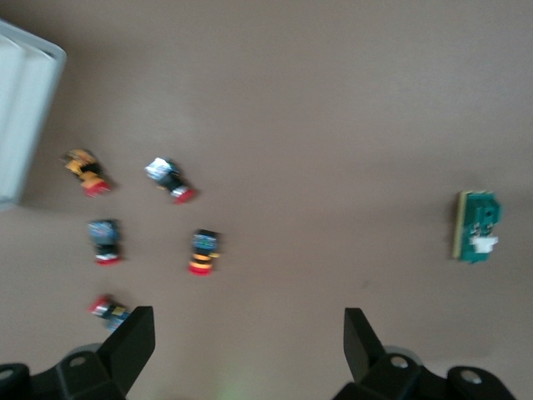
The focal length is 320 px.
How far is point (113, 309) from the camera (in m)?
0.603
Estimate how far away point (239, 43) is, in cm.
51.7
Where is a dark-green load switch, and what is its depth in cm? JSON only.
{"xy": [478, 210], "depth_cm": 52.3}
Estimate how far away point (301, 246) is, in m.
0.589
